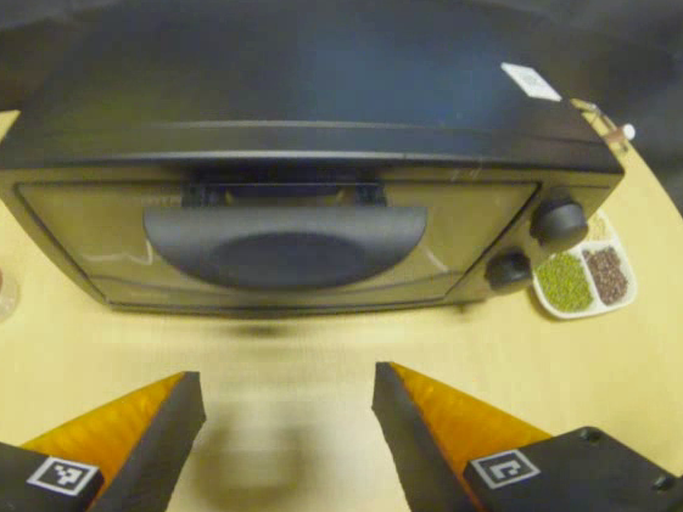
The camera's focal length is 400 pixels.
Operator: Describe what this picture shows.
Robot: An open gripper with orange and black fingers faces a black toaster oven on a light wooden table, with a white divided dish of beans or grains to the right.
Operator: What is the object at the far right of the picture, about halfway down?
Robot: A white divided dish of beans or grains
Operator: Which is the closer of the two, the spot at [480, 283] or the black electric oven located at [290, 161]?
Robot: black electric oven located at [290, 161]
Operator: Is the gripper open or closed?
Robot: The gripper is open.
